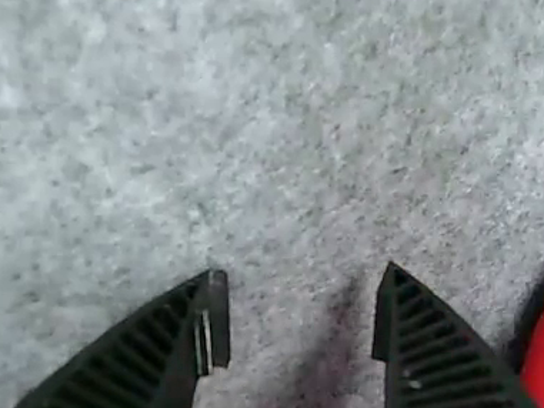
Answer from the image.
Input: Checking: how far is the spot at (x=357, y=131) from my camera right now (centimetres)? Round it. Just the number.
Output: 12
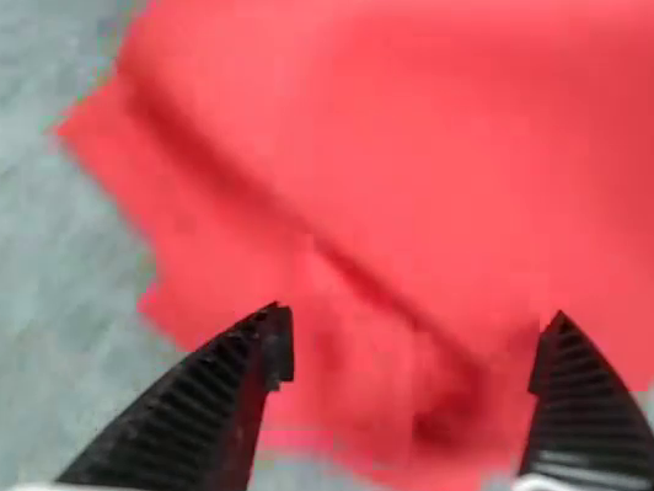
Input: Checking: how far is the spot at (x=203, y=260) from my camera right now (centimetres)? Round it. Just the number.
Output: 16
